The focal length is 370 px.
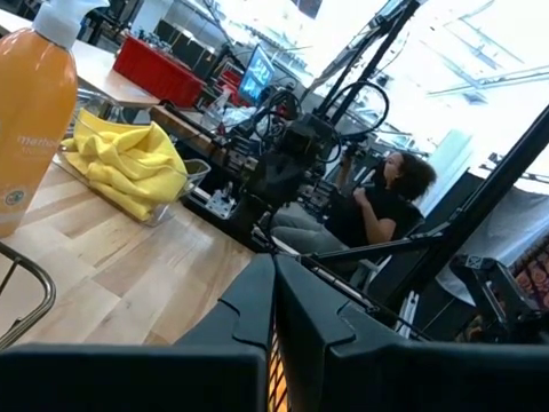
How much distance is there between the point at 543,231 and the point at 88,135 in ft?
9.95

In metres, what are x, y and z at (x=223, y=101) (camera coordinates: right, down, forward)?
(-0.326, -0.660, 2.322)

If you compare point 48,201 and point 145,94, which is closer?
point 48,201

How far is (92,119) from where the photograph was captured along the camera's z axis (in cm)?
63.5

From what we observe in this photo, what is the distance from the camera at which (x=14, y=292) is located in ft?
1.03

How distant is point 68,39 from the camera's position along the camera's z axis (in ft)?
1.00

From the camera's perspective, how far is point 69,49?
1.030 feet

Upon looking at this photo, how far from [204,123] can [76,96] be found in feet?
6.35

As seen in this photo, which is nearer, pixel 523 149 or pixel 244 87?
pixel 523 149

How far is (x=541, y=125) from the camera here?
70.2 cm

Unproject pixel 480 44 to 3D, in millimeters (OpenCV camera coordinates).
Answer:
(2486, -1961, 4690)

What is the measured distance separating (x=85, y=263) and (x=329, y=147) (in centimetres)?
41.1

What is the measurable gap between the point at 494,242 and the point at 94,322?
3389 mm

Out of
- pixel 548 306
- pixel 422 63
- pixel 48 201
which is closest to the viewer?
pixel 48 201

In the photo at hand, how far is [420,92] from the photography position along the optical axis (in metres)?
5.04

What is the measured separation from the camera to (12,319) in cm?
29.0

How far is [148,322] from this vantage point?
0.39 metres
